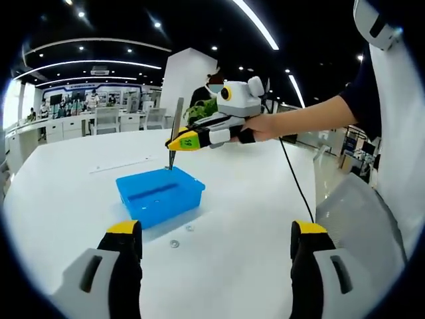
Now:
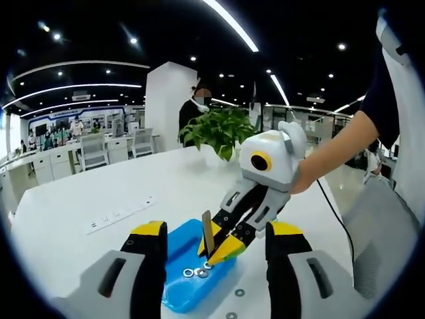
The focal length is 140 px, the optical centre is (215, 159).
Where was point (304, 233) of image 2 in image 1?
[270, 204]
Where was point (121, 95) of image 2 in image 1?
[140, 74]
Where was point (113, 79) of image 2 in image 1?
[134, 58]
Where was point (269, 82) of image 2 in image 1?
[287, 81]
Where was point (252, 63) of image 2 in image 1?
[271, 60]
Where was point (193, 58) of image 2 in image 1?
[214, 48]
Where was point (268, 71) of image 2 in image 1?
[287, 71]
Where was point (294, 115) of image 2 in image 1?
hidden
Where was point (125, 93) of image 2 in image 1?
[144, 73]
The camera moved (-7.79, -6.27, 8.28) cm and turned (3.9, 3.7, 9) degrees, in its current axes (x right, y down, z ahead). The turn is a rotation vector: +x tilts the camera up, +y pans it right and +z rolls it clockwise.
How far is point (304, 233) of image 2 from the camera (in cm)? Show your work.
In image 1: (270, 204)
Lens distortion: too large to triangulate
Depth by eye ≈ 26.2 cm
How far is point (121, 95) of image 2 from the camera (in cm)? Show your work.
In image 1: (140, 74)
Lens distortion: too large to triangulate
Depth by eye ≈ 432.8 cm
